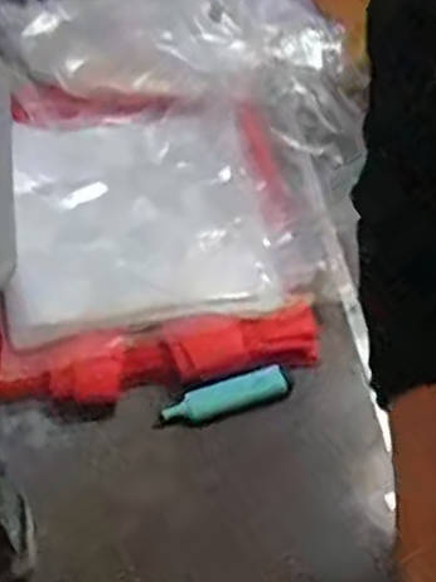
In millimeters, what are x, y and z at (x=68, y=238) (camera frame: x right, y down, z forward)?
(-123, -43, 789)

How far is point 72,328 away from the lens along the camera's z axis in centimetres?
73.0

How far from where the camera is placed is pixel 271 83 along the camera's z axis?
0.913 meters

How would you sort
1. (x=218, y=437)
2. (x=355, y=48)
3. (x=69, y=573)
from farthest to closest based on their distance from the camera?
(x=355, y=48) → (x=218, y=437) → (x=69, y=573)

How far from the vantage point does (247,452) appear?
0.711 metres

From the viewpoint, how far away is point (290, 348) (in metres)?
0.744

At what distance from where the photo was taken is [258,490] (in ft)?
2.286

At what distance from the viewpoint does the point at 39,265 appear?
75.4 centimetres

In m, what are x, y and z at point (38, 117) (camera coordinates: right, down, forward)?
(-0.164, -0.158, 0.886)

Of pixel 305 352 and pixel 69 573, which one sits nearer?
pixel 69 573

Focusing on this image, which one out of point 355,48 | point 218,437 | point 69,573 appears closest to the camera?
point 69,573

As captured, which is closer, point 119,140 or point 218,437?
point 218,437

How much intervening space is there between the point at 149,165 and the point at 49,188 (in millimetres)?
95

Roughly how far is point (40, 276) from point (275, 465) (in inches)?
9.14

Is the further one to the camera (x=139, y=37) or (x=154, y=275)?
(x=139, y=37)

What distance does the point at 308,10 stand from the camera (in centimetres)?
101.6

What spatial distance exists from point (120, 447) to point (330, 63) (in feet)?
1.577

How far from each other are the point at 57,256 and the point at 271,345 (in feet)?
0.610

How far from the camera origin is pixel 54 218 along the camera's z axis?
0.808 metres

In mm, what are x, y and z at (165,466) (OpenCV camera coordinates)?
(-39, 129, 699)

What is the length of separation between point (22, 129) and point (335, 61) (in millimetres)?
334

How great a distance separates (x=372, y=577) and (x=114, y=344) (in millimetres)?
255

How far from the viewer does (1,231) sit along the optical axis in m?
0.761
